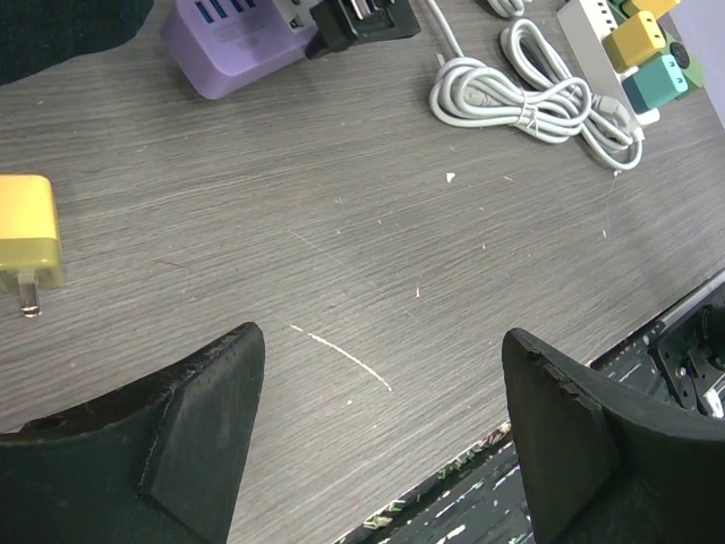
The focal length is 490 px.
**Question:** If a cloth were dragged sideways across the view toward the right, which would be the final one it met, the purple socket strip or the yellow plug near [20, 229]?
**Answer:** the purple socket strip

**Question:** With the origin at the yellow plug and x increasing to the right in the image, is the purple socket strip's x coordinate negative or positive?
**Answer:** positive

